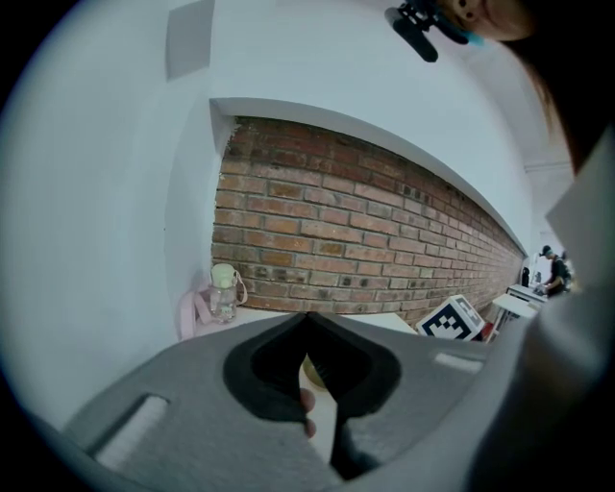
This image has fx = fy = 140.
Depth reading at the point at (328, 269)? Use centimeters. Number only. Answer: 53.0
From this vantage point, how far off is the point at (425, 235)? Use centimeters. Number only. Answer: 58.1
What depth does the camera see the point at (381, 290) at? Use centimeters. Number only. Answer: 58.2
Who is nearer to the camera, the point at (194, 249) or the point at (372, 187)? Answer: point at (194, 249)
